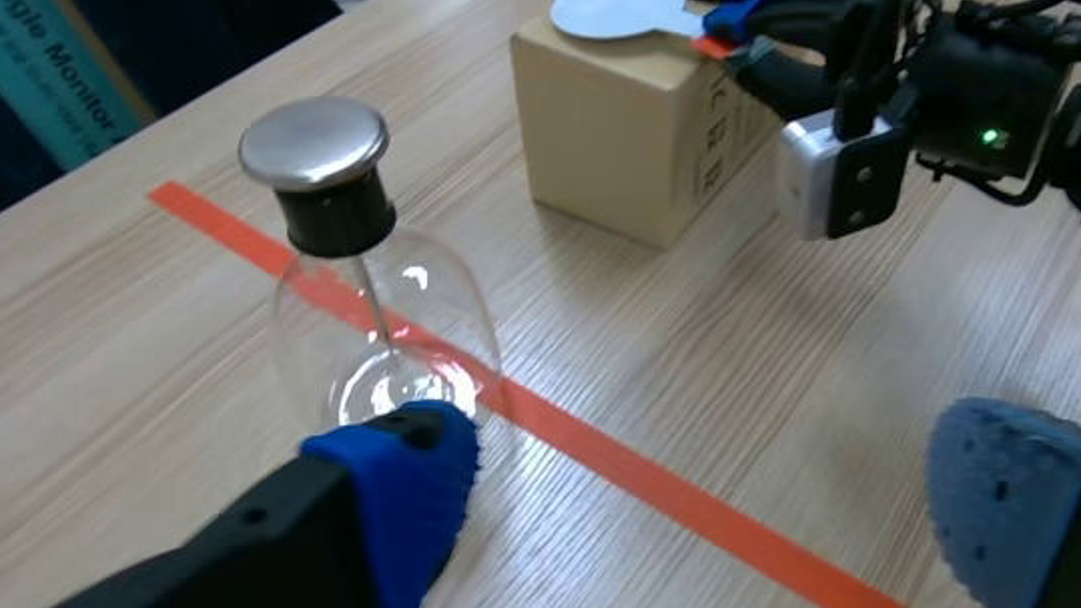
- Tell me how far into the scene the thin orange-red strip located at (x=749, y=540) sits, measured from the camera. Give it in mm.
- Looks like 341 mm.
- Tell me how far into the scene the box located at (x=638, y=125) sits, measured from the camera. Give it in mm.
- Looks like 393 mm.
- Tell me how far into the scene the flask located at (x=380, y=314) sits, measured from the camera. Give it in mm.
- Looks like 308 mm.
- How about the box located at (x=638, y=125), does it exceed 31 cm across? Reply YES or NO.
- NO
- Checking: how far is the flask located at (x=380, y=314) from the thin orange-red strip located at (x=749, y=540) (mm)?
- It's about 179 mm.
